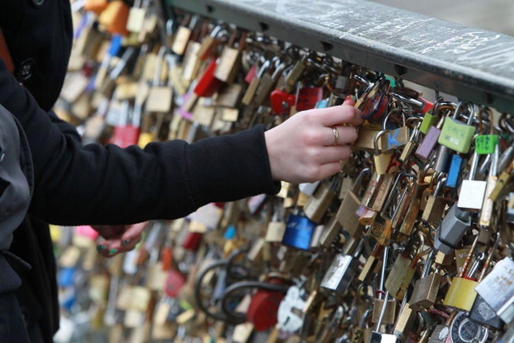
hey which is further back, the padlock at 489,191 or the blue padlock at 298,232 the blue padlock
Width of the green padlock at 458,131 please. about 0.1 ft
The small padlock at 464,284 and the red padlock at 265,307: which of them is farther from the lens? the red padlock
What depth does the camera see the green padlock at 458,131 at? about 4.5 ft
